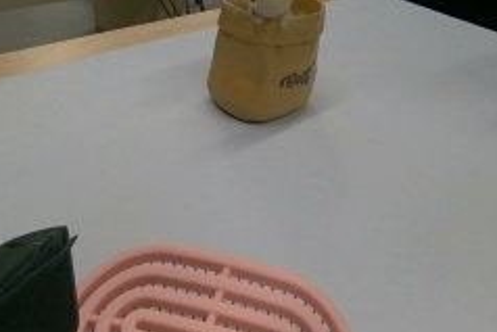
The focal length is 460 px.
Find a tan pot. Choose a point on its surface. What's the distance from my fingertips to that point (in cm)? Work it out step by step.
Where the fingertips would meet: pixel (281, 245), depth ≈ 11.4 cm
Tan pot: pixel (262, 74), depth ≈ 32.0 cm
Forward = object depth − fingertip depth = 32.0 − 11.4 = 20.6 cm
Right of the fingertips ≈ 0.4 cm
Down from the fingertips ≈ -10.7 cm
Straight-line distance = √(forward² + right² + down²) = √(20.6² + 0.4² + (-10.7)²) = 23.2 cm
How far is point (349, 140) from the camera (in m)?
0.338
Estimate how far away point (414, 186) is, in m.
0.300
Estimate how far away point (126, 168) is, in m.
0.289
